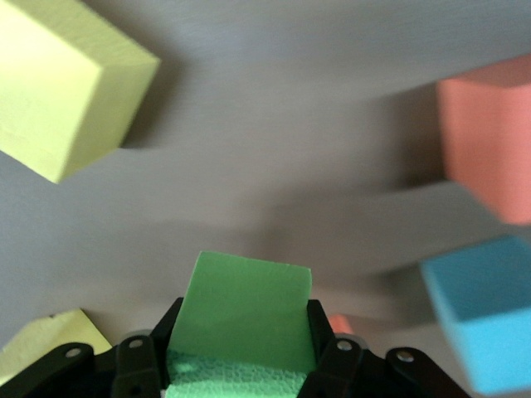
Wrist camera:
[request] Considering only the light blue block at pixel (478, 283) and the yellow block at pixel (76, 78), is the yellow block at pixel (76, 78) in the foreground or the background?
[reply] The foreground.
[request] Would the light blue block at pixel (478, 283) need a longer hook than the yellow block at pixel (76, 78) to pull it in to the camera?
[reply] Yes.
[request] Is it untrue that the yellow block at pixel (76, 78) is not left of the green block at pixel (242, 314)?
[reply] Yes.
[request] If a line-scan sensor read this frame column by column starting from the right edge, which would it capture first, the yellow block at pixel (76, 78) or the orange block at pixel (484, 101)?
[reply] The orange block.
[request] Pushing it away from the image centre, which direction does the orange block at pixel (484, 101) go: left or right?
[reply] Right.
